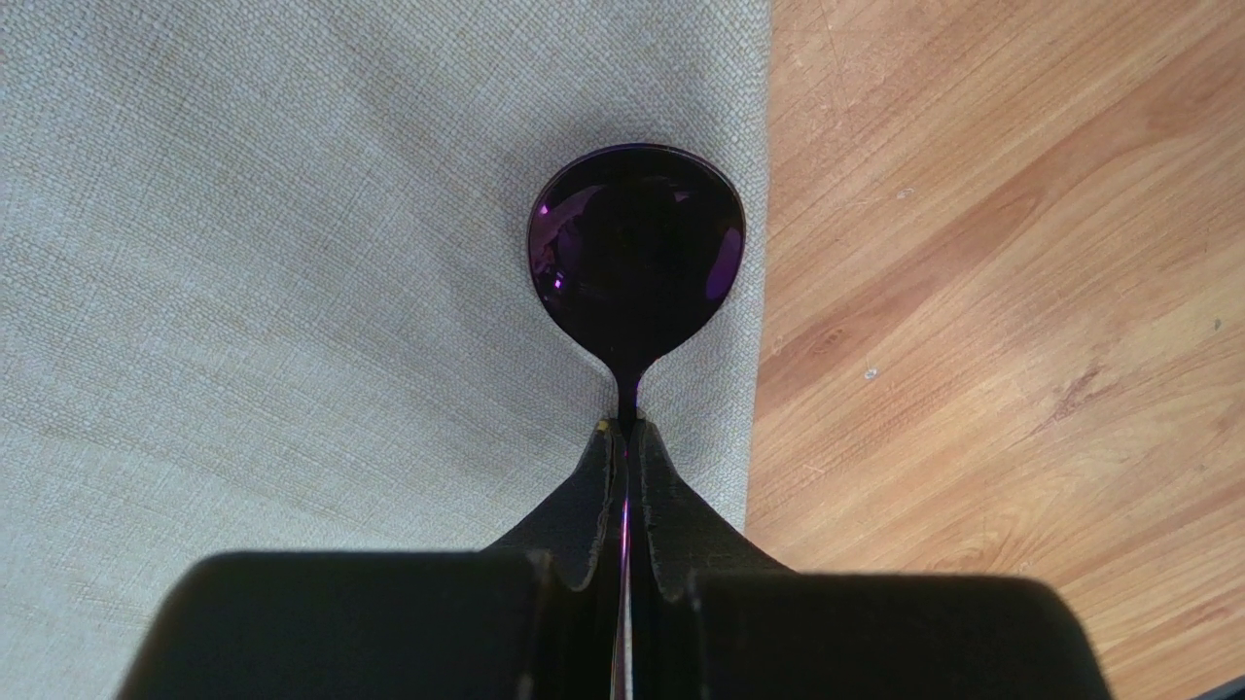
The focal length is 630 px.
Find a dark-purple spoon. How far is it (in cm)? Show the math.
Pixel: (637, 212)
Edges: (570, 334), (695, 156)
Apparent span = √((695 - 570)² + (334 - 156)²) = 218 px
True span ≈ 4.1 cm
Depth = focal length · true span / apparent span = 630 · 4.1 / 218 = 11.8 cm
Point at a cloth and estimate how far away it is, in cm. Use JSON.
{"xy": [300, 382], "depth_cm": 13.4}
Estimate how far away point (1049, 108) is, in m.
0.123
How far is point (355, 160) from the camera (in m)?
0.111
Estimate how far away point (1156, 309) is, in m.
0.153
